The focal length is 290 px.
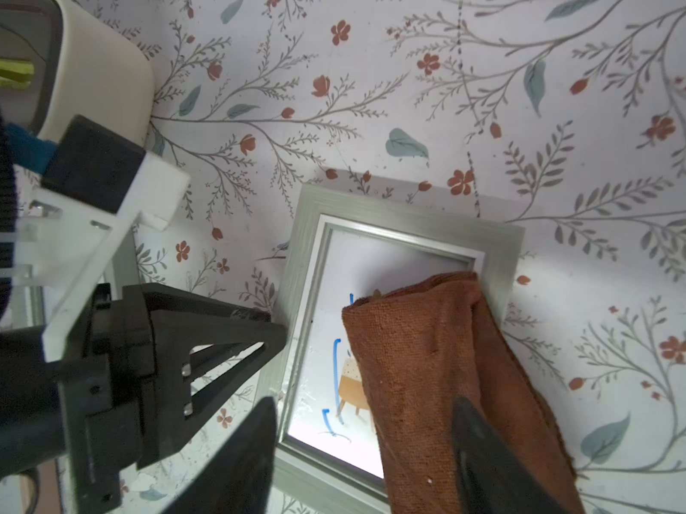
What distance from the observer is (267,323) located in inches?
7.69

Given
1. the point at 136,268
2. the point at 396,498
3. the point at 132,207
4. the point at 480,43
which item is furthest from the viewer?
the point at 136,268

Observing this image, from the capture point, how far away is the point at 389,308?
0.167 meters

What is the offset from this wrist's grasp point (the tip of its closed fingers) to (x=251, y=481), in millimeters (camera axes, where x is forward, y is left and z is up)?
(-26, 29, 0)

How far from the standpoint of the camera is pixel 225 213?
252 millimetres

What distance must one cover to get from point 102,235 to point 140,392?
0.068 metres

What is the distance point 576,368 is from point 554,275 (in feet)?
0.170

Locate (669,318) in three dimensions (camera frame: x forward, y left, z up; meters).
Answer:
(0.145, -0.180, -0.031)

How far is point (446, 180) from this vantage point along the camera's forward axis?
18.9cm

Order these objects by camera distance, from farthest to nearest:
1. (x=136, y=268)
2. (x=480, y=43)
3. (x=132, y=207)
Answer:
(x=136, y=268) > (x=480, y=43) > (x=132, y=207)

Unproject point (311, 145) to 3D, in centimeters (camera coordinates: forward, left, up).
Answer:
(22.5, 2.4, 8.1)

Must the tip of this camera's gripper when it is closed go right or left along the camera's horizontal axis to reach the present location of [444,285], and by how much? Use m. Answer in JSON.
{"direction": "right", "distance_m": 0.053}

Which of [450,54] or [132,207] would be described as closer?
[132,207]

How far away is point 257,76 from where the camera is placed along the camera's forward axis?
24.5cm

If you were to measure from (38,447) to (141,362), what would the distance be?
0.044 metres

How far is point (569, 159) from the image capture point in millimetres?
164

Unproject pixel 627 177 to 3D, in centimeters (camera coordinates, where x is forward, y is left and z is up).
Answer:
(15.3, -16.5, 4.3)

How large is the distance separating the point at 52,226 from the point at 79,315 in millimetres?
38

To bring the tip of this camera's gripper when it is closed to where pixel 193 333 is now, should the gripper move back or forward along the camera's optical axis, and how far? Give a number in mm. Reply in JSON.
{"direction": "forward", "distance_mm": 57}

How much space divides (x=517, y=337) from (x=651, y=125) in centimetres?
13.7

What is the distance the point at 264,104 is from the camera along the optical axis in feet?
0.792

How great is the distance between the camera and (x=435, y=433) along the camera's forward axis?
0.494 feet

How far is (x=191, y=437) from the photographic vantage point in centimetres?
15.5

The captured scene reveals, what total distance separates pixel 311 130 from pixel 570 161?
0.178 m

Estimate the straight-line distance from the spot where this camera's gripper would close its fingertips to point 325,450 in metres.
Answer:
0.146

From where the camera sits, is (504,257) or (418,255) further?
(418,255)

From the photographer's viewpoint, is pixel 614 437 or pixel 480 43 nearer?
pixel 614 437
